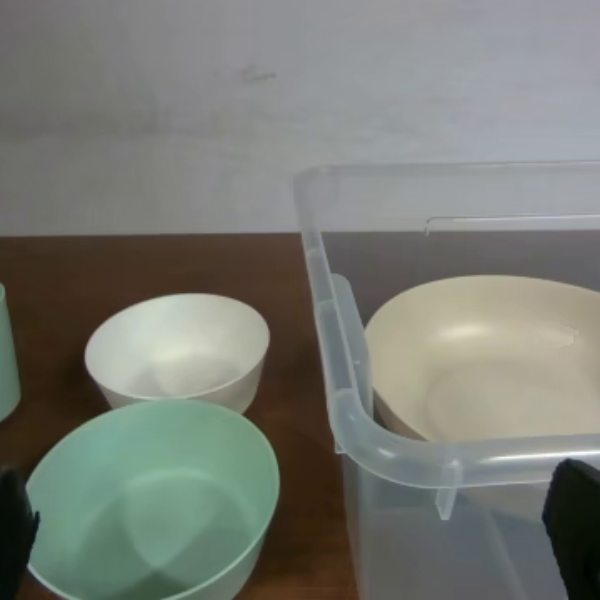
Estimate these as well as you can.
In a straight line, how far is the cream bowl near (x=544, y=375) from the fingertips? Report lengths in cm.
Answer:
About 33.5 centimetres
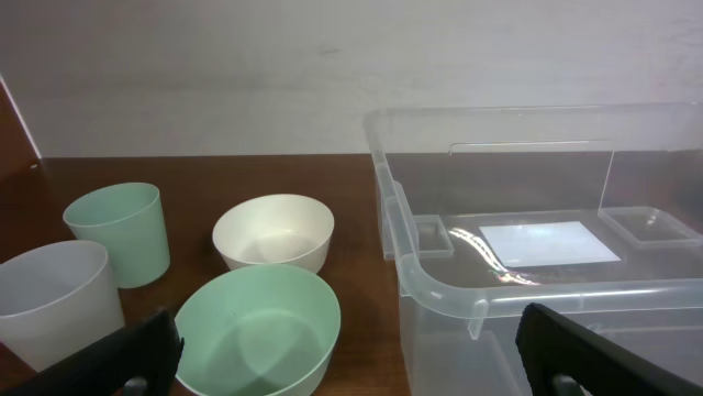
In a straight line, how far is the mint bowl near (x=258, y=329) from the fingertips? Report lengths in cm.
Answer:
About 23.1 centimetres
